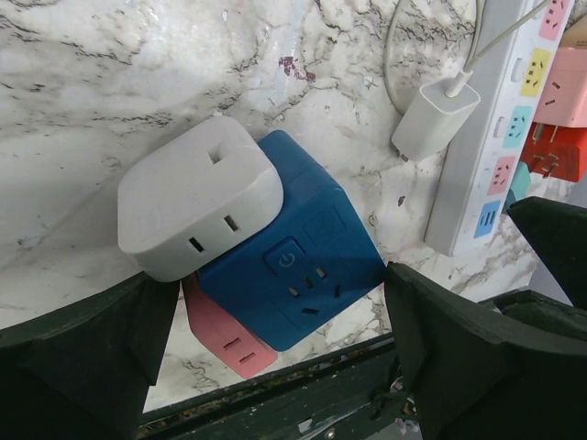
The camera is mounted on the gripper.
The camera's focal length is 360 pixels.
Prompt: What's the z-distance of point (98,269) from the camera? Answer in meters. Number only.
Response: 0.164

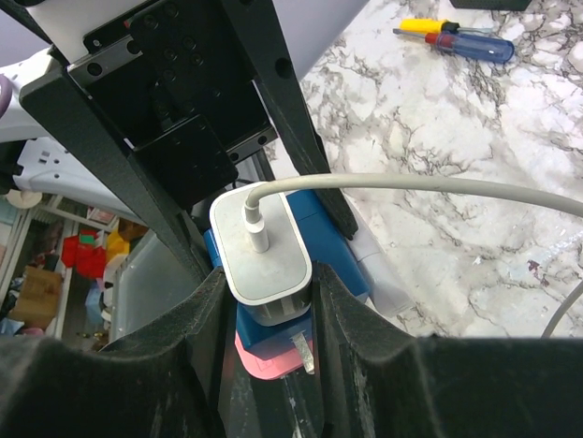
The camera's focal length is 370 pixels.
Prompt: What's the z-distance of point (196,429) from the camera? Answer in meters. Number only.
Response: 0.072

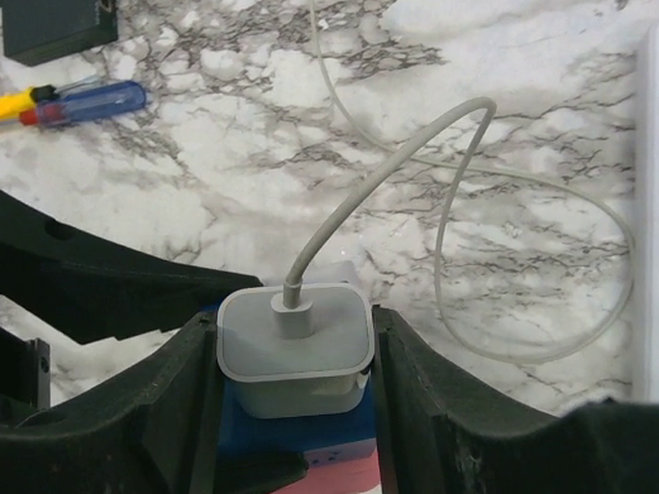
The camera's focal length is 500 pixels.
Prompt: What's the z-distance of point (520,77) from the camera? Answer in meters. Number only.
Response: 0.308

